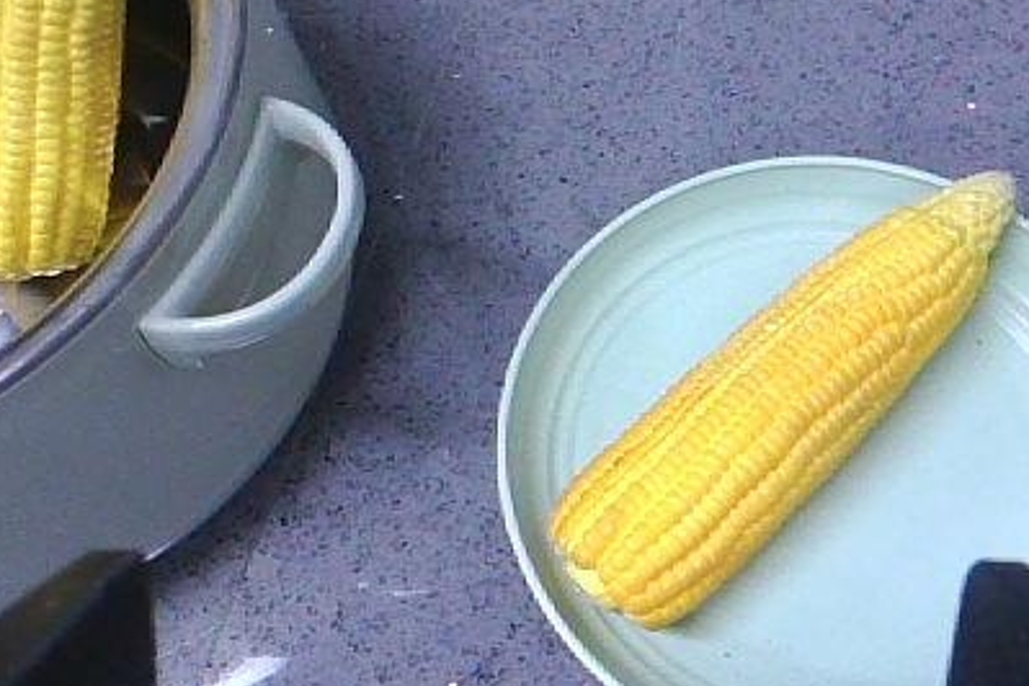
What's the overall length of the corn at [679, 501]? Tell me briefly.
Tip to tip, the corn at [679, 501] measures about 17.7 cm.
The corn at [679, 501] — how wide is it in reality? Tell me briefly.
Side to side, the width of the corn at [679, 501] is about 4.6 cm.
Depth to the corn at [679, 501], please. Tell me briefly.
The estimated depth of the corn at [679, 501] from the camera is 35.2 cm.
